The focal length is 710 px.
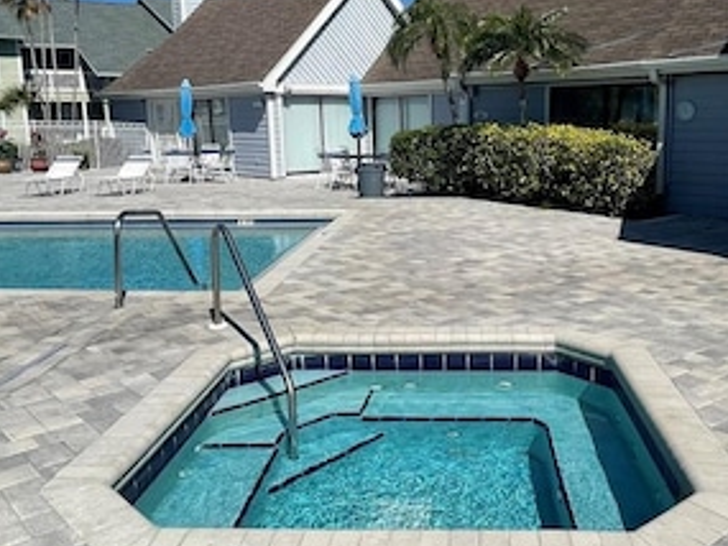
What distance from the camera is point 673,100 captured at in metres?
11.6

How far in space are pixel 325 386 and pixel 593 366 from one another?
7.11 ft

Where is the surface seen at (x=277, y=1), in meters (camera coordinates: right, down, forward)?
(-2.59, -8.65, 22.88)

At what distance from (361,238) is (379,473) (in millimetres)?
6449

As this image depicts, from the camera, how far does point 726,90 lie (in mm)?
10818

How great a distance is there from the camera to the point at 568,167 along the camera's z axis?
12.4 meters

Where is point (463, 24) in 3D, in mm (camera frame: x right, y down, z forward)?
(2079, -5021, 14060)

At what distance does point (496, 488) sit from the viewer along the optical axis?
176 inches

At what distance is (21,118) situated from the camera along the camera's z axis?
33.9 metres

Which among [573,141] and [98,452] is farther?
[573,141]

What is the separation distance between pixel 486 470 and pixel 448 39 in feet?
36.8

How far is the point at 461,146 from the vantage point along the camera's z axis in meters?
14.6

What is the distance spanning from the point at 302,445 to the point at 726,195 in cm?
917

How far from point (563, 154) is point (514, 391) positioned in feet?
25.5

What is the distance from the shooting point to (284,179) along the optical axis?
2010 centimetres

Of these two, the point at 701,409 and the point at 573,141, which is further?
the point at 573,141

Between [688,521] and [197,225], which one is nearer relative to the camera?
[688,521]

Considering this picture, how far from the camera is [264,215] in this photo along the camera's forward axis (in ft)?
45.6

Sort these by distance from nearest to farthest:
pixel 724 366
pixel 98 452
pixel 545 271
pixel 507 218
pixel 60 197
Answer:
pixel 98 452, pixel 724 366, pixel 545 271, pixel 507 218, pixel 60 197

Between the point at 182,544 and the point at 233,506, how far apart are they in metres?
1.15

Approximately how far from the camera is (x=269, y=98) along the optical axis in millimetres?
19827

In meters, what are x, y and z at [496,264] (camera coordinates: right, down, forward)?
(1.71, -0.12, 8.79)

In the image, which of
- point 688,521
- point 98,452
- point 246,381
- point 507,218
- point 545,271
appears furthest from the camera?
point 507,218
